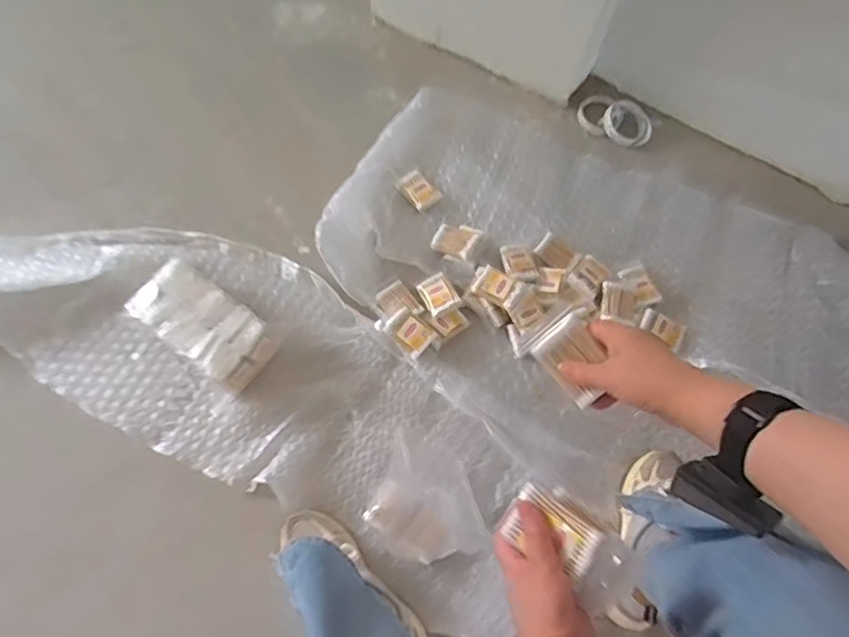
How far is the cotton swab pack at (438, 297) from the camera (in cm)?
103.8
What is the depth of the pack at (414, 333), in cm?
101.2
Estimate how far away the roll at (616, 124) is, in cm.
119.0
